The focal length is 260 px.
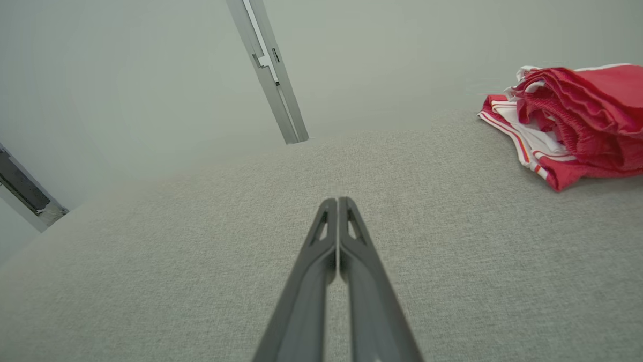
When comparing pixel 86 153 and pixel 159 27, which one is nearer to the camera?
pixel 159 27

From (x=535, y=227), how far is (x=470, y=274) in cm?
6.8

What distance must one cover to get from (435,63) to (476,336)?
678 millimetres

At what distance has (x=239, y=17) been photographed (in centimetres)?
65.4

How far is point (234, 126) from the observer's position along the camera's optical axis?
2.677ft

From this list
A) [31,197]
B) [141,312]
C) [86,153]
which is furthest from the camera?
[31,197]

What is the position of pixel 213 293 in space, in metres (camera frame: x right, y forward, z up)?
(-0.098, 0.242, -0.102)

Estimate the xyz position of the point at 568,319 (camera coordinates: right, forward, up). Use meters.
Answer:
(0.148, 0.148, -0.083)

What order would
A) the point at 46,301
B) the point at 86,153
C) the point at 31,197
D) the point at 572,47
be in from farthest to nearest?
the point at 31,197 > the point at 86,153 > the point at 572,47 > the point at 46,301

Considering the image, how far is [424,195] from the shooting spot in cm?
26.2

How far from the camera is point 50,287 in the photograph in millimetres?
329

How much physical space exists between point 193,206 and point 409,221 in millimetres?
295

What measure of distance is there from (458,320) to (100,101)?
104.4 centimetres

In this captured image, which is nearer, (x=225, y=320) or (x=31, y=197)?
(x=225, y=320)

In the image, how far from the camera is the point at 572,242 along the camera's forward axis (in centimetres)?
18.2

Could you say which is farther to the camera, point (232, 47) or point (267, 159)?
point (232, 47)

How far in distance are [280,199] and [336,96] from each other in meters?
0.50

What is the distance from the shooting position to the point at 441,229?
0.735 feet

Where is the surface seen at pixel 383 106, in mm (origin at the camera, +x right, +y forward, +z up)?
(176, 744, 209)

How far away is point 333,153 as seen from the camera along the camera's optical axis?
394 mm

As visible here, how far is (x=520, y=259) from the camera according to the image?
0.18 m

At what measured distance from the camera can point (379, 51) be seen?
0.67 m

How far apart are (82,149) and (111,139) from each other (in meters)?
0.14
